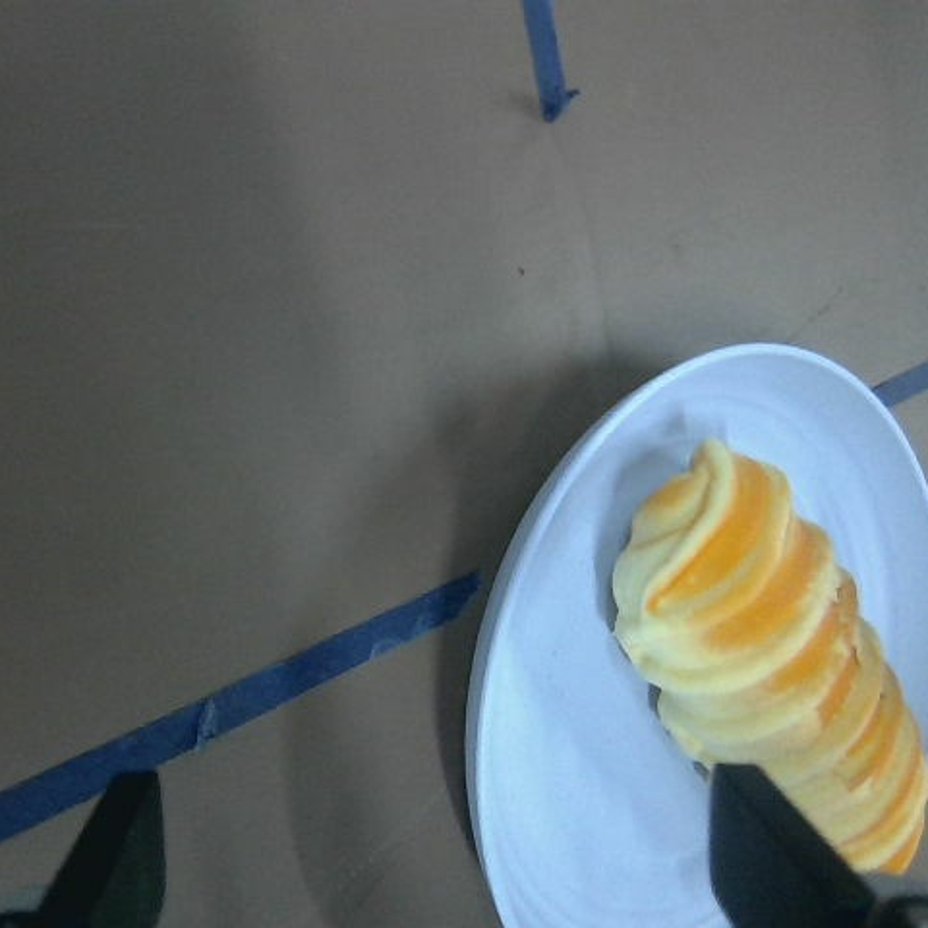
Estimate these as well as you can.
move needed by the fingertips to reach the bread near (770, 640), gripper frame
right: 9.1 cm / up: 0.6 cm / forward: 6.8 cm

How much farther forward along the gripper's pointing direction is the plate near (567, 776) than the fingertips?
~8.8 cm

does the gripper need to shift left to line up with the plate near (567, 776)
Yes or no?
no

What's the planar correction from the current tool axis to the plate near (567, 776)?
right: 4.5 cm / down: 4.0 cm

